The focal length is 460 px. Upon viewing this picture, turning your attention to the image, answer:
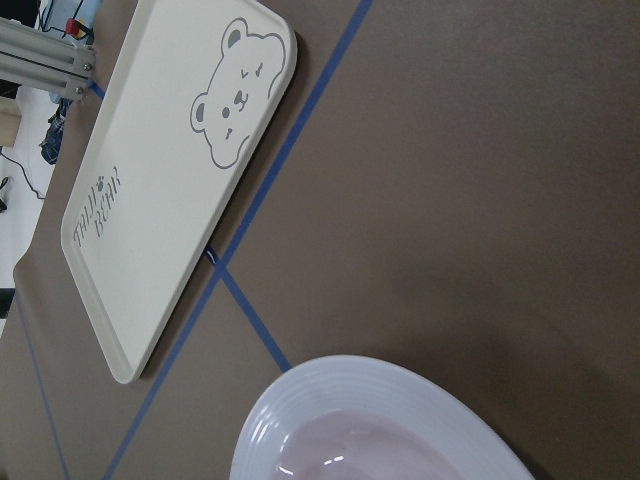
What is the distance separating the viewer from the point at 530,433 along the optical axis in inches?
8.47

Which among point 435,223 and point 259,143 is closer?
point 435,223

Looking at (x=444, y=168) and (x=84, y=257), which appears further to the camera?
(x=84, y=257)

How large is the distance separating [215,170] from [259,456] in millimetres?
227

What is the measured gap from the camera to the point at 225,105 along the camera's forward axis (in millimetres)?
389

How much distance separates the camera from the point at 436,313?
0.25 meters

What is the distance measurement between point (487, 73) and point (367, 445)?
8.27 inches

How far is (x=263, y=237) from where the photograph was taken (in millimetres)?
350

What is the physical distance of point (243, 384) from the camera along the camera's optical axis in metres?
0.35

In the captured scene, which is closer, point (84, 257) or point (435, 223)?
point (435, 223)

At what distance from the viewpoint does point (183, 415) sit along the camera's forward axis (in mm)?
408

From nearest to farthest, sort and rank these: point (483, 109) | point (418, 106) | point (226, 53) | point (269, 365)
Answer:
point (483, 109), point (418, 106), point (269, 365), point (226, 53)

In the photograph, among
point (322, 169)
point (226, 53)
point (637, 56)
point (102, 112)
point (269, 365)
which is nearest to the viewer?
point (637, 56)

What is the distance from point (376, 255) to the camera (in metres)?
0.28

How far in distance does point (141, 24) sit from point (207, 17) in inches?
4.92

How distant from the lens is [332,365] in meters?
0.25

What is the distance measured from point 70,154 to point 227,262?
14.97 inches

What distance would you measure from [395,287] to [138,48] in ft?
1.35

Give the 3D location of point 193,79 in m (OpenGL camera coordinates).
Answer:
(-0.117, 0.147, -0.426)

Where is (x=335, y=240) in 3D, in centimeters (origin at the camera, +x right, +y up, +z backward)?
(1.0, -0.1, -30.2)

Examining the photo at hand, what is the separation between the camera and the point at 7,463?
2.339 feet

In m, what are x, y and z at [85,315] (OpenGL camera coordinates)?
(-0.284, -0.093, -0.557)

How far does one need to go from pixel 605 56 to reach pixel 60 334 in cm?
65.4
